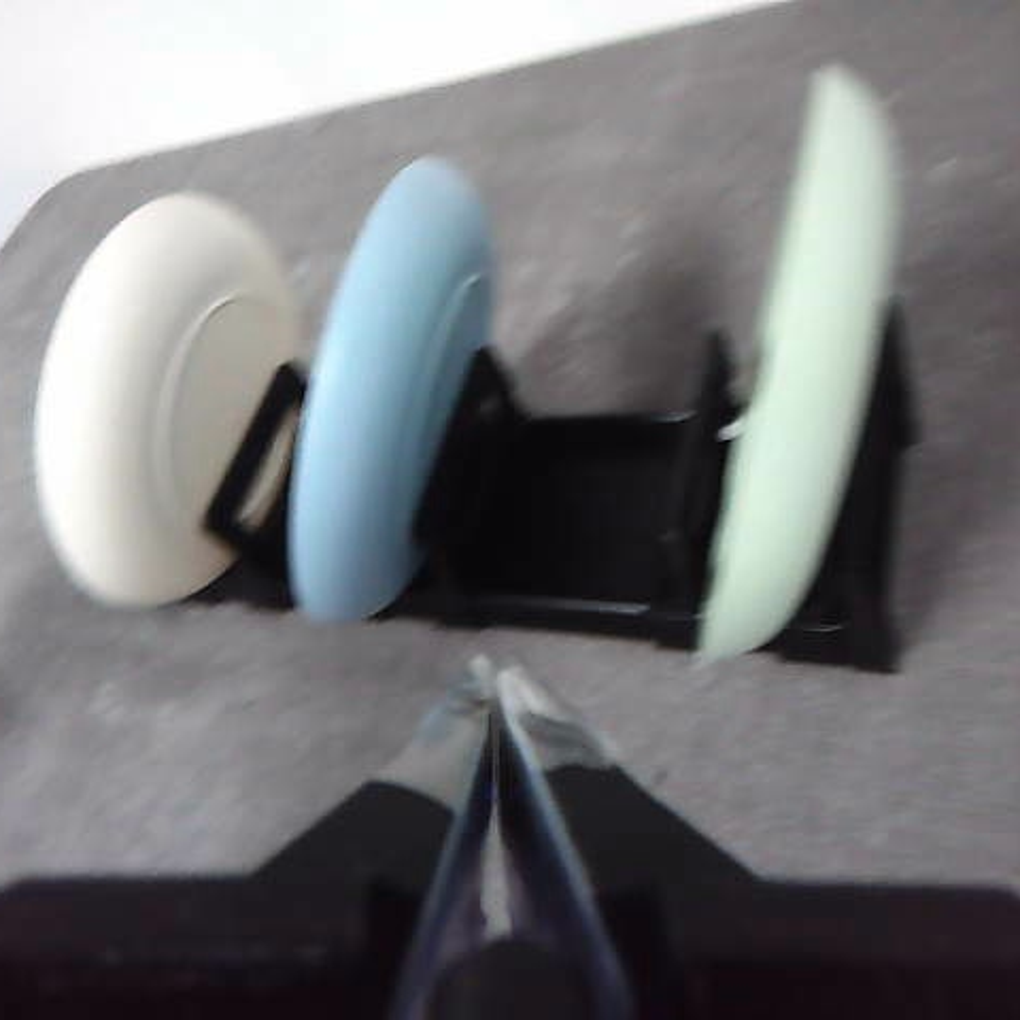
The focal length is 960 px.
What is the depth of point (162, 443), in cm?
42.9
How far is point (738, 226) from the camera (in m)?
0.531
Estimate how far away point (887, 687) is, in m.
0.356
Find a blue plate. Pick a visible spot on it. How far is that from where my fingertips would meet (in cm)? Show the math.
Where the fingertips would meet: at (496, 692), depth ≈ 13.4 cm
Blue plate: at (406, 328), depth ≈ 32.2 cm
Forward = object depth - fingertip depth = 32.2 - 13.4 = 18.8 cm
Right of the fingertips ≈ -3.0 cm
Down from the fingertips ≈ -8.6 cm
Straight-line distance = √(forward² + right² + down²) = √(18.8² + (-3.0)² + (-8.6)²) = 20.9 cm
